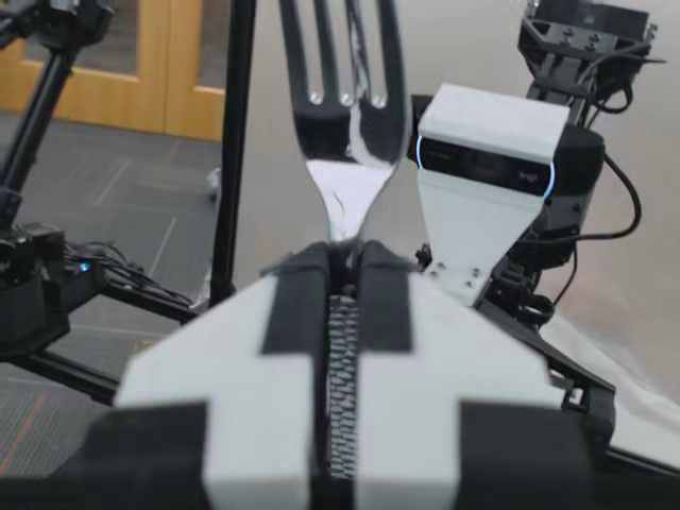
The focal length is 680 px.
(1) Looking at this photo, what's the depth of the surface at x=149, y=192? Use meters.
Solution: Close to 2.801 meters.
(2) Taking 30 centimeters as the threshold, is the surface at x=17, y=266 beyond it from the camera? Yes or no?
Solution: yes
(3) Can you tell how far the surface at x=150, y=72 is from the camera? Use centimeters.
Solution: Somewhere near 326.1 centimeters.
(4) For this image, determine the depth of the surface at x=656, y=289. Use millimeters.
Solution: I'd estimate 845 millimeters.
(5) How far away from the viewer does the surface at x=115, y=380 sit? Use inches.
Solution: The depth is 27.6 inches.
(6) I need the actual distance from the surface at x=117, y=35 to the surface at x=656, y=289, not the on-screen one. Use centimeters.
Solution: Around 345.0 centimeters.
